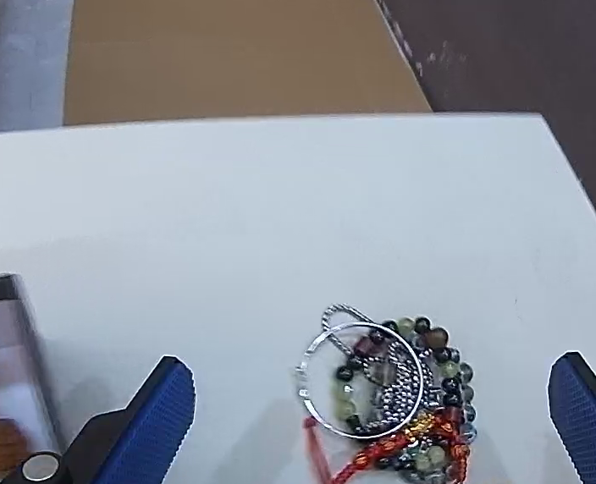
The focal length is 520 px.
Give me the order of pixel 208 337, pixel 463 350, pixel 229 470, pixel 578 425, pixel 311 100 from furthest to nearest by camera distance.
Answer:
1. pixel 311 100
2. pixel 463 350
3. pixel 208 337
4. pixel 229 470
5. pixel 578 425

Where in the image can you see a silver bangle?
(359, 377)

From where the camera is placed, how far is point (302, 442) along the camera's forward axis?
19.9cm

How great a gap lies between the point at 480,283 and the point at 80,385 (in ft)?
0.656

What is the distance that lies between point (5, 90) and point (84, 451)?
84.5cm

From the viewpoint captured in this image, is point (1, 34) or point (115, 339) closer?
point (115, 339)

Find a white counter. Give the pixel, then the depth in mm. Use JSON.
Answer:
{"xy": [199, 222], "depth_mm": 231}

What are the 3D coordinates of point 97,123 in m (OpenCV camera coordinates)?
(-0.320, -0.181, 0.768)

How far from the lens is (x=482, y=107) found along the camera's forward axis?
880 mm

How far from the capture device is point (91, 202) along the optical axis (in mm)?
218

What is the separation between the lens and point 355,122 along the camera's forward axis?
28.8 centimetres

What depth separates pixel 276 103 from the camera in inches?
35.21

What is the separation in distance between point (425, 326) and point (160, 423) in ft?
0.512

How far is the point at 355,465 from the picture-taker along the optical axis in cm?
19.2

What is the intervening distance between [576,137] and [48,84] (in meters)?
0.851

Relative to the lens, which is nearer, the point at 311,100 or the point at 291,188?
the point at 291,188

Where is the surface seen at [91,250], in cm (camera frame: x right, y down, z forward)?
(-8.8, 0.4, 20.9)

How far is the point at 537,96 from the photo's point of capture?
2.498 feet

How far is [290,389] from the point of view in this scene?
0.209 meters
